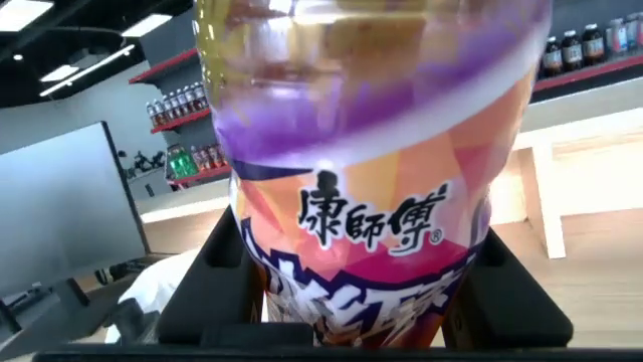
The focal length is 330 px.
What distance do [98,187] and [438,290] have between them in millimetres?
780

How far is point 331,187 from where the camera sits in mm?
58

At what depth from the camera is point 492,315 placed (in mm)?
69

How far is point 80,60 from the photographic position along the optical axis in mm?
4269

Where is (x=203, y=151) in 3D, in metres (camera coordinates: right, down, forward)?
(-0.776, -0.198, 2.186)

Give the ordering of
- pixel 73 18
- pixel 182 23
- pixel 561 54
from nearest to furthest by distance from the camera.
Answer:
pixel 561 54, pixel 182 23, pixel 73 18

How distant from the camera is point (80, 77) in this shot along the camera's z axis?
431.9 centimetres

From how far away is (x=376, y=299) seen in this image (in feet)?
0.227

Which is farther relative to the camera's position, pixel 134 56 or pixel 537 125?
pixel 134 56

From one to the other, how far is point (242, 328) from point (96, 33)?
5.078m

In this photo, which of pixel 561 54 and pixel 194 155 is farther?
pixel 194 155

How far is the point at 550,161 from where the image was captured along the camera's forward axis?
0.409 metres

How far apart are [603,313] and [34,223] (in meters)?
0.996

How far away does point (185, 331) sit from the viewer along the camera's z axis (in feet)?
0.216

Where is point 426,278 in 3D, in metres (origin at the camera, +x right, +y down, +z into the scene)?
(0.022, 0.020, 0.069)

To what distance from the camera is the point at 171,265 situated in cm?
52.3

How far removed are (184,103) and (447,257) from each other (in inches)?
90.04

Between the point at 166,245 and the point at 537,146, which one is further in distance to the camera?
the point at 166,245

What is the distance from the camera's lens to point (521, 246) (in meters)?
0.483

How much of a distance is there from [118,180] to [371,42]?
0.755m

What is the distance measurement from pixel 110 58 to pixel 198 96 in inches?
120.79

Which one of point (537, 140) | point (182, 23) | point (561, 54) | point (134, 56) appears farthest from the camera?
point (134, 56)

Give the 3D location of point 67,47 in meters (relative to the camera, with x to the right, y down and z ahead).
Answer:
(-3.043, -1.608, 3.955)
